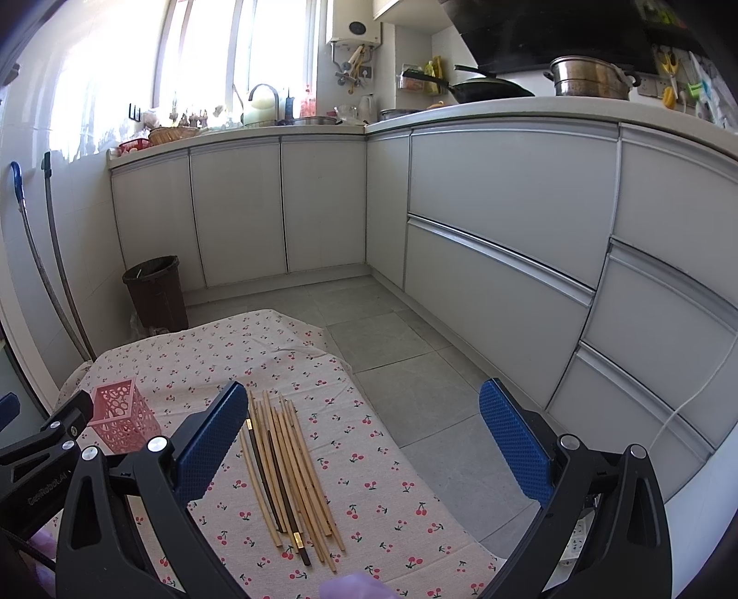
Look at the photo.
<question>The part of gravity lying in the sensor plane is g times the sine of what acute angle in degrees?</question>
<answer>62</answer>
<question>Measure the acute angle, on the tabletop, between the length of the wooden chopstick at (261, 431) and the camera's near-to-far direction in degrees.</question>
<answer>25</answer>
